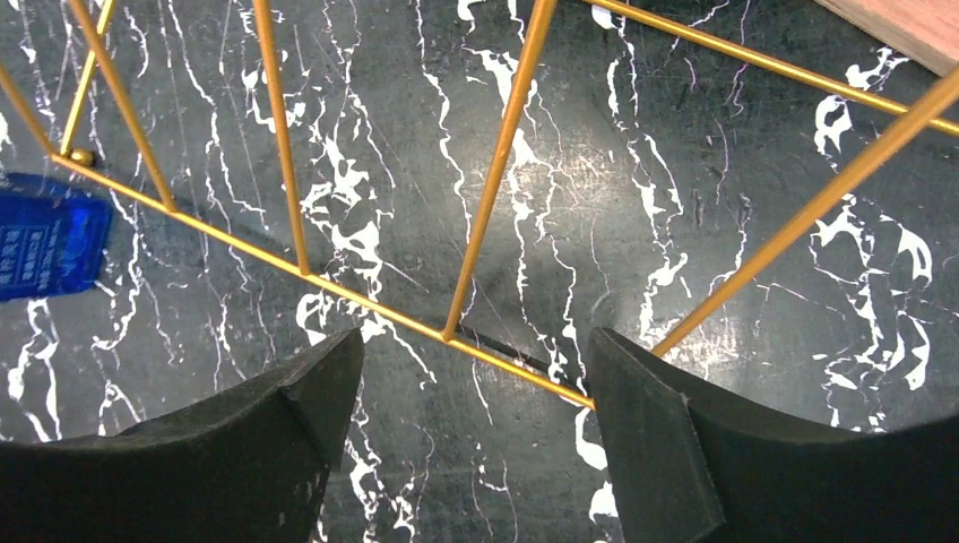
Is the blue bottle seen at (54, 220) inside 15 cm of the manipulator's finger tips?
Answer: no
